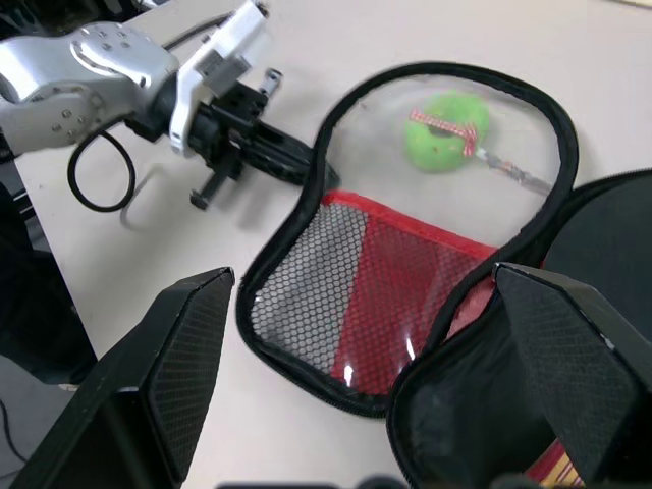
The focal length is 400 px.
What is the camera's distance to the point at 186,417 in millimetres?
73

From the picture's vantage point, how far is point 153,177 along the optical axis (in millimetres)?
350

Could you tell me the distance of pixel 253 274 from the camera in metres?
0.268

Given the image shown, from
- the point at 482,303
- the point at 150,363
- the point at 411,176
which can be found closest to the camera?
the point at 150,363

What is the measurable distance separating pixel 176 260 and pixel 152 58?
14.3 centimetres

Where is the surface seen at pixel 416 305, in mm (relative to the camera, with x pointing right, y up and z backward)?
(58, -37, -243)

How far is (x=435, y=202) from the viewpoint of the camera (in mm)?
289

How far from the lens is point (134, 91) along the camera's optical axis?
269 millimetres

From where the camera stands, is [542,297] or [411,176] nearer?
[542,297]

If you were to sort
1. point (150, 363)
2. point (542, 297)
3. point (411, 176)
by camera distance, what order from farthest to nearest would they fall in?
point (411, 176) > point (542, 297) > point (150, 363)

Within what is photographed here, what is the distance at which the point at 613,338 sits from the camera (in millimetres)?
66

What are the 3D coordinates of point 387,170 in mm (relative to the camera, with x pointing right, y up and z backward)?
(52, 57, -310)

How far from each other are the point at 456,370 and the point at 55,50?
308mm

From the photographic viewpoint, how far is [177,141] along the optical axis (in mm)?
279

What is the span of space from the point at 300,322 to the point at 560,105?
26.6cm

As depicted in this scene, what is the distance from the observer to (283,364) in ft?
0.783

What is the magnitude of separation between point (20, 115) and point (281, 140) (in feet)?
0.540

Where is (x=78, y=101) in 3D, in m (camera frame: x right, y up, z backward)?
(-0.151, 0.089, -0.247)

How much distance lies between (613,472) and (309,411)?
0.603 ft

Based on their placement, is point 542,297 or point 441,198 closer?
point 542,297

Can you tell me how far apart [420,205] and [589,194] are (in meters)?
0.108

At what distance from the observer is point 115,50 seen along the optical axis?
0.264 metres
